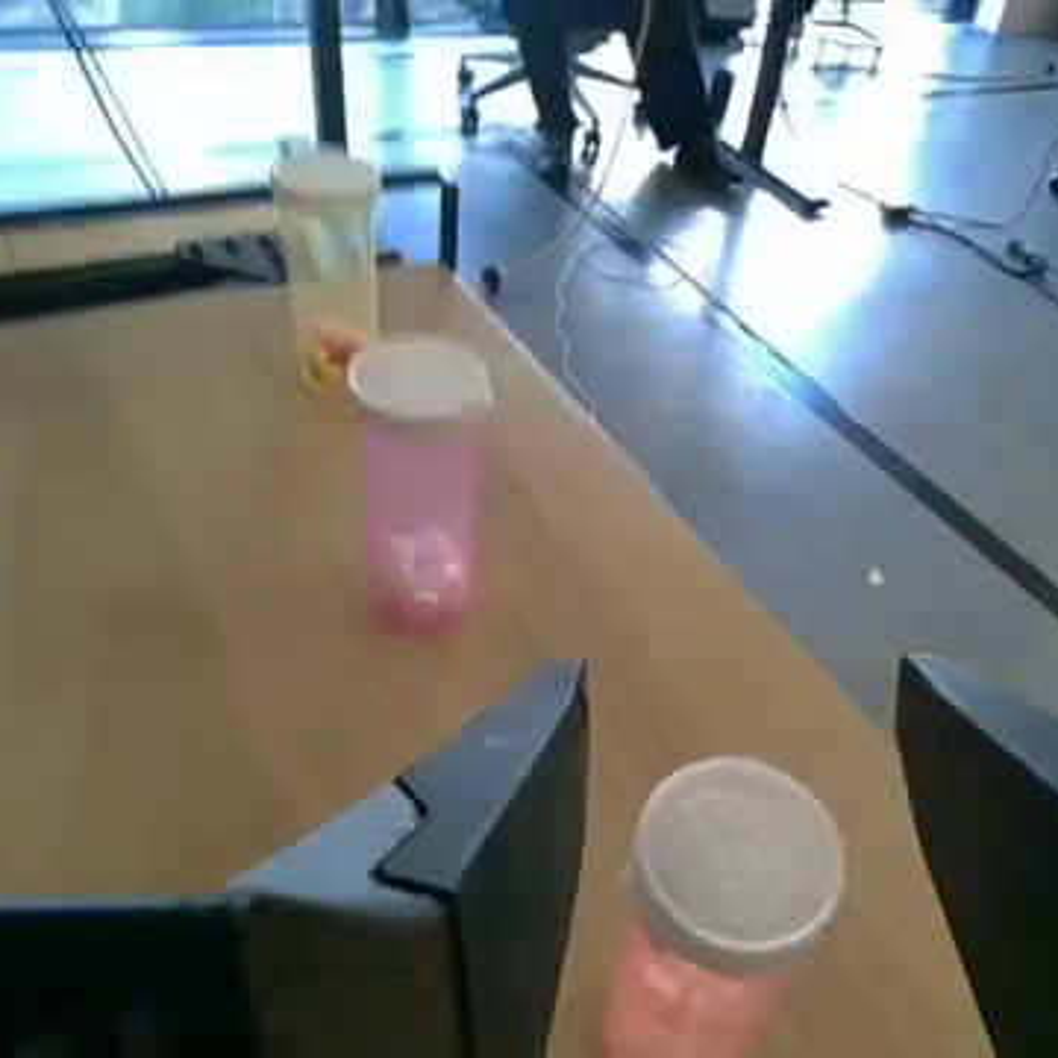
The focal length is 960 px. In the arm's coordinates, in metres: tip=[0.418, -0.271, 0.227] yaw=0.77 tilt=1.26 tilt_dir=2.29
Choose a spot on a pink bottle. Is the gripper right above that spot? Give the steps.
Pink bottle: at (736, 886)
Going straight down, the gripper lands at: (727, 800)
Error right in the image ≈ 0.001 m
Error up in the image ≈ -0.011 m
Image right, in the arm's axes = (cos(yaw), sin(yaw)) = (cos(0.77), sin(0.77)) = (0.718, 0.696)
Image up, in the arm's axes = (-sin(yaw), cos(yaw)) = (-0.696, 0.718)
Move = error right · image right + error up · image up = 0.001 · (0.718, 0.696) + (-0.011) · (-0.696, 0.718) = (0.008, -0.007) m
Goal = tip + move = (0.418, -0.271) + (0.008, -0.007) = (0.426, -0.278) m
Distance to move = √(0.008² + (-0.007)²) = 0.011 m
Lined up (within 0.02 m)? 0.011 < 0.02, so yes
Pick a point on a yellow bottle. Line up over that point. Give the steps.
Yellow bottle: at (321, 248)
Going straight down, the gripper lands at: (727, 800)
Error right in the image ≈ -0.098 m
Error up in the image ≈ 0.163 m
Image right, in the arm's axes = (cos(yaw), sin(yaw)) = (cos(0.77), sin(0.77)) = (0.718, 0.696)
Image up, in the arm's axes = (-sin(yaw), cos(yaw)) = (-0.696, 0.718)
Move = error right · image right + error up · image up = -0.098 · (0.718, 0.696) + 0.163 · (-0.696, 0.718) = (-0.184, 0.049) m
Goal = tip + move = (0.418, -0.271) + (-0.184, 0.049) = (0.234, -0.222) m
Distance to move = √((-0.184)² + 0.049²) = 0.190 m
Lined up before the move (within 0.02 m)? 0.190 ≥ 0.02, so no
